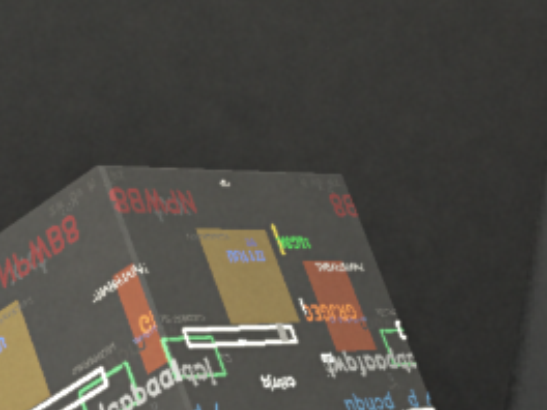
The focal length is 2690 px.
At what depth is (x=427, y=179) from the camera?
2.109 ft

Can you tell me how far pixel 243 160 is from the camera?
61.5cm

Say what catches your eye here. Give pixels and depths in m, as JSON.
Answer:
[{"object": "box", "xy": [189, 361], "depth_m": 0.492}]

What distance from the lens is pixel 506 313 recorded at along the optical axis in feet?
2.233

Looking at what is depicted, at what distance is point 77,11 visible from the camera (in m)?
0.572

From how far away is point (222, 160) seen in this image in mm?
612
